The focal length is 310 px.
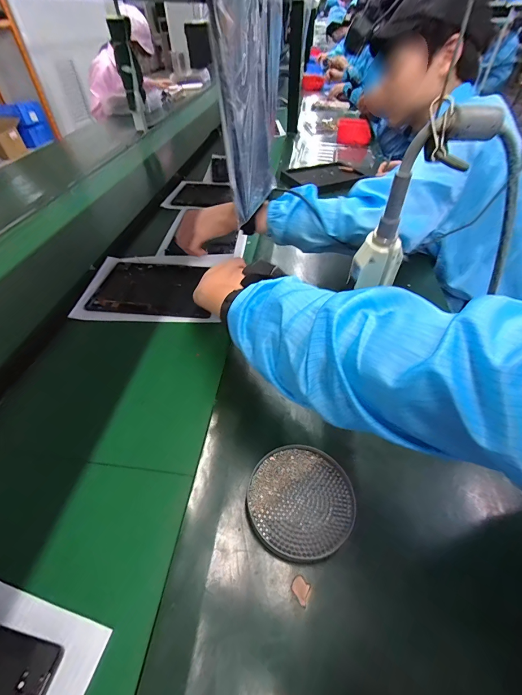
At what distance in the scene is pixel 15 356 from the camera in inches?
19.42

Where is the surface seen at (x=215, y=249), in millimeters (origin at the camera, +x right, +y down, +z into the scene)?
(-107, -230, 736)

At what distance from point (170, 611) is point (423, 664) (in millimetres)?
267

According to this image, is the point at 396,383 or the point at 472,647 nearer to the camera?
the point at 396,383

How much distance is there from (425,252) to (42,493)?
0.804 m

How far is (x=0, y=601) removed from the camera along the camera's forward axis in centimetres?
28.8

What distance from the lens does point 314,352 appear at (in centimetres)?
25.4

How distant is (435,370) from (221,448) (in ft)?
0.926

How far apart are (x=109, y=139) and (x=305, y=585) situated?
2.508m

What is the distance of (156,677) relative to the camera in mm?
257

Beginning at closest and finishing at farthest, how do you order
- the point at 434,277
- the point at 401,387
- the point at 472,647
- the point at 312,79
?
the point at 401,387
the point at 472,647
the point at 434,277
the point at 312,79

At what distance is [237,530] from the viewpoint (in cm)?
32.7

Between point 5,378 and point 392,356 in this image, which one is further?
point 5,378

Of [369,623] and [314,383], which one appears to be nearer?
[314,383]

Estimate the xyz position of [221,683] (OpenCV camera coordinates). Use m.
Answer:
(-0.032, 0.276, 0.258)

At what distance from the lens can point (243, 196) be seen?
0.442 metres

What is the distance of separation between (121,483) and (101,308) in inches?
13.16

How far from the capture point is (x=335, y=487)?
1.169 feet

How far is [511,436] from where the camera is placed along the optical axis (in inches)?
6.38

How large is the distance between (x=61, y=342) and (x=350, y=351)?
0.492m

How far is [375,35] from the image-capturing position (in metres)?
0.658

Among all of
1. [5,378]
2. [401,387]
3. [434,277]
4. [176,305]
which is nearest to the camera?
[401,387]

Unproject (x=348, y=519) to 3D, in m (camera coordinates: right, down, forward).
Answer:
(0.093, 0.183, 0.335)
